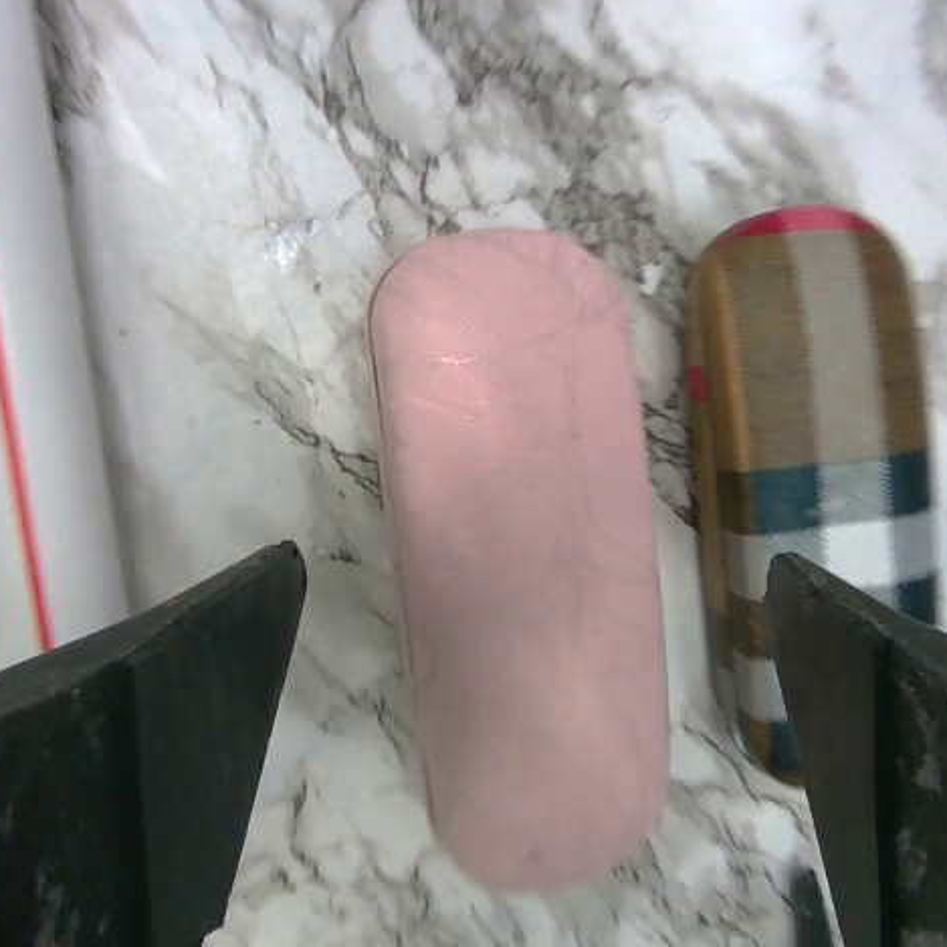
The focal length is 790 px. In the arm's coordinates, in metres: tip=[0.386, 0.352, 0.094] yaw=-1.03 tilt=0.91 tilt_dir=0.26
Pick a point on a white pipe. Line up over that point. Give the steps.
White pipe: pixel (1, 275)
Spot straight below the gripper: (492, 554)
Error right in the picture ≈ -0.096 m
Error up in the picture ≈ 0.059 m
Picture right, in the arm's axes = (cos(yaw), sin(yaw)) = (cos(-1.03), sin(-1.03)) = (0.515, -0.857)
Picture up, in the arm's axes = (-sin(yaw), cos(yaw)) = (0.857, 0.515)
Move = error right · picture right + error up · picture up = -0.096 · (0.515, -0.857) + 0.059 · (0.857, 0.515) = (0.001, 0.113) m
Target = tip + move = (0.386, 0.352) + (0.001, 0.113) = (0.387, 0.465) m
Length of the move = √(0.001² + 0.113²) = 0.113 m
Lined up before the move (within 0.02 m)? 0.113 ≥ 0.02, so no
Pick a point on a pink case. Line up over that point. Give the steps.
Pink case: pixel (511, 431)
Spot straight below the gripper: (492, 554)
Error right in the picture ≈ 0.005 m
Error up in the picture ≈ 0.027 m
Picture right, in the arm's axes = (cos(yaw), sin(yaw)) = (cos(-1.03), sin(-1.03)) = (0.515, -0.857)
Picture up, in the arm's axes = (-sin(yaw), cos(yaw)) = (0.857, 0.515)
Move = error right · picture right + error up · picture up = 0.005 · (0.515, -0.857) + 0.027 · (0.857, 0.515) = (0.026, 0.010) m
Target = tip + move = (0.386, 0.352) + (0.026, 0.010) = (0.412, 0.362) m
Length of the move = √(0.026² + 0.010²) = 0.028 m
Lined up before the move (within 0.02 m)? 0.028 ≥ 0.02, so no
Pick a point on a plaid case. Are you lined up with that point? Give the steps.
Plaid case: pixel (808, 412)
Spot straight below the gripper: (492, 554)
Error right in the picture ≈ 0.080 m
Error up in the picture ≈ 0.031 m
Picture right, in the arm's axes = (cos(yaw), sin(yaw)) = (cos(-1.03), sin(-1.03)) = (0.515, -0.857)
Picture up, in the arm's axes = (-sin(yaw), cos(yaw)) = (0.857, 0.515)
Move = error right · picture right + error up · picture up = 0.080 · (0.515, -0.857) + 0.031 · (0.857, 0.515) = (0.068, -0.053) m
Target = tip + move = (0.386, 0.352) + (0.068, -0.053) = (0.454, 0.299) m
Length of the move = √(0.068² + (-0.053)²) = 0.086 m
Lined up (within 0.02 m)? 0.086 ≥ 0.02, so no
